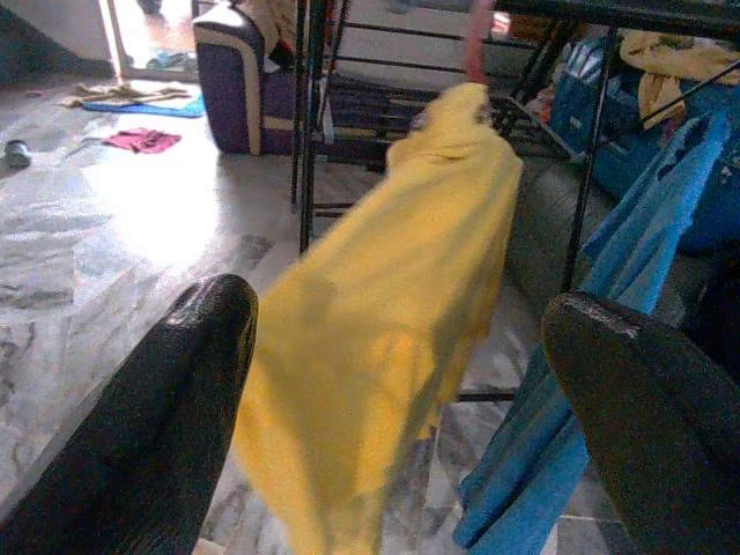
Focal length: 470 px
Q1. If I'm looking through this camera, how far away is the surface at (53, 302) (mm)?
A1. Its depth is about 1113mm.

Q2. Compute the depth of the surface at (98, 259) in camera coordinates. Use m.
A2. The depth is 1.254m.

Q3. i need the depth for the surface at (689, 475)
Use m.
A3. 0.062m, roughly.

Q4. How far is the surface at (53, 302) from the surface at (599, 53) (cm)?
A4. Somewhere around 136.1cm.

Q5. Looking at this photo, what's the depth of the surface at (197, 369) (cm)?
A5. 6.9cm or so.

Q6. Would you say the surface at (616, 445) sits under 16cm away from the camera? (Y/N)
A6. Y

